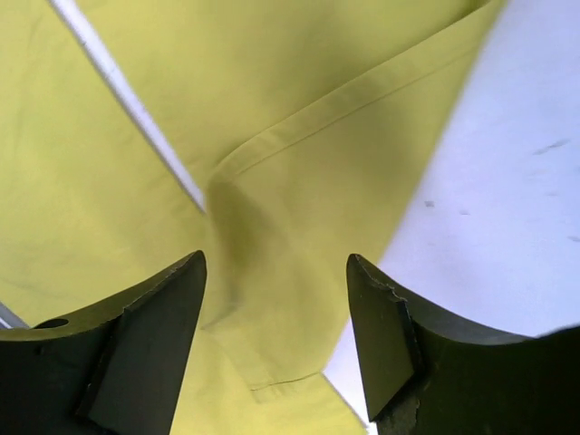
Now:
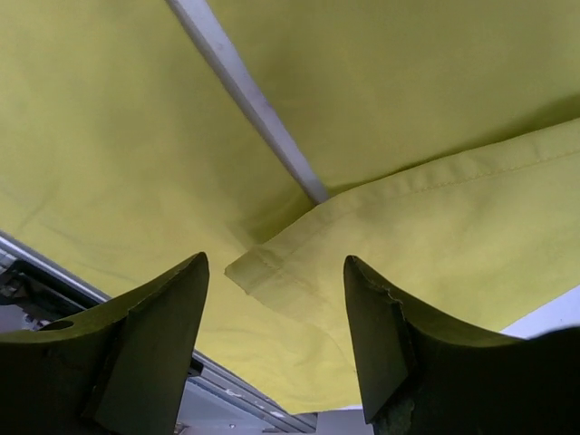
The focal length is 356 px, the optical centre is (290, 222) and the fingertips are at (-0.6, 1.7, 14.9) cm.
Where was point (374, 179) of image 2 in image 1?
[239, 144]
